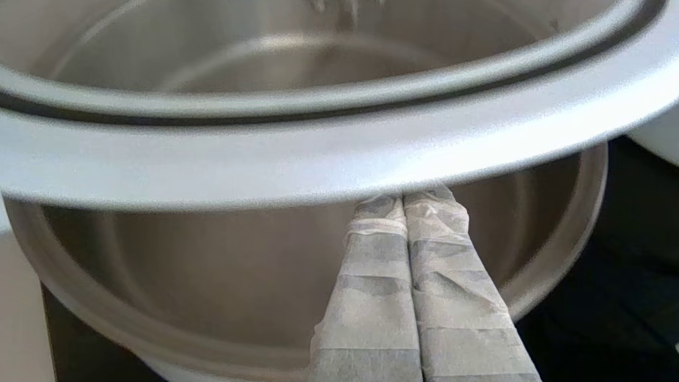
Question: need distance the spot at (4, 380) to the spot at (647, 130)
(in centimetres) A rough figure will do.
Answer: approx. 49cm

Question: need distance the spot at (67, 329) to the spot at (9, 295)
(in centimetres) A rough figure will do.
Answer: approx. 5cm

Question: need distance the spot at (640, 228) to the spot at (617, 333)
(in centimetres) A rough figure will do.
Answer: approx. 10cm

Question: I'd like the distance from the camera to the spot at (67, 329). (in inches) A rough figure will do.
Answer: approx. 12in

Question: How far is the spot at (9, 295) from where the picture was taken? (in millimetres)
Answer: approx. 315mm

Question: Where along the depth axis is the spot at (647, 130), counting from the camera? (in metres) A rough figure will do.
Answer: approx. 0.38m

